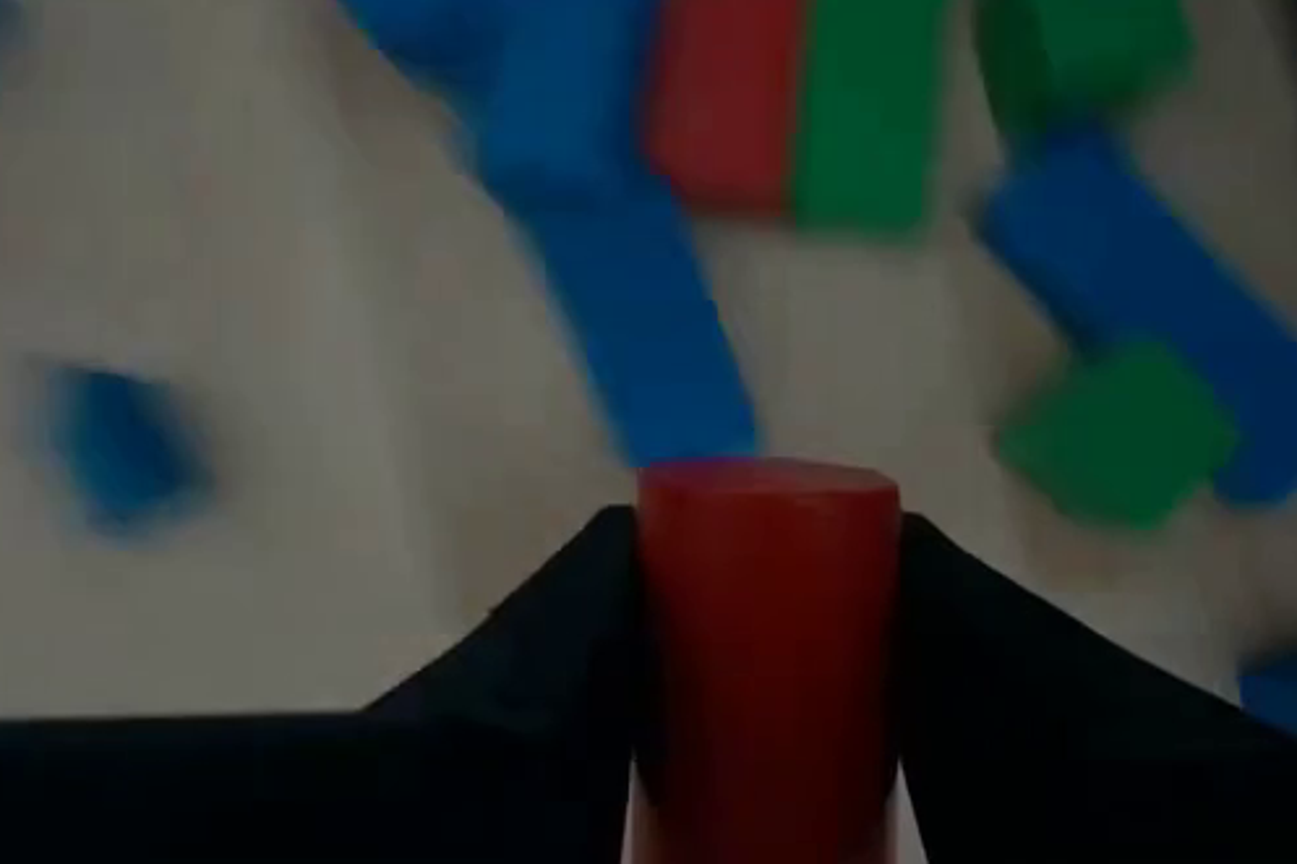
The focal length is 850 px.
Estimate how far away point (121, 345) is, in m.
0.194
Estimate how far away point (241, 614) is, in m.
0.191
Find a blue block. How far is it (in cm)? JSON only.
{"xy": [1084, 236], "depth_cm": 18.1}
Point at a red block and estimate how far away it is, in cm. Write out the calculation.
Location: (732, 19)
Edges: (657, 65), (797, 77)
Apparent span = √((797 − 657)² + (77 − 65)²) = 141 px
Real span ≈ 3.0 cm
Depth = focal length × real span ÷ apparent span = 850 × 3.0 ÷ 141 = 18.1 cm
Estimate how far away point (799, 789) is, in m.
0.079
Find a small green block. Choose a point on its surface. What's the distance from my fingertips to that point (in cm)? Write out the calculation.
Where the fingertips would meet: pixel (759, 542), depth ≈ 10.9 cm
Small green block: pixel (1120, 442), depth ≈ 16.6 cm
Forward = object depth − fingertip depth = 16.6 − 10.9 = 5.7 cm
Right of the fingertips ≈ 7.6 cm
Down from the fingertips ≈ -1.0 cm
Straight-line distance = √(forward² + right² + down²) = √(5.7² + 7.6² + (-1.0)²) = 9.6 cm
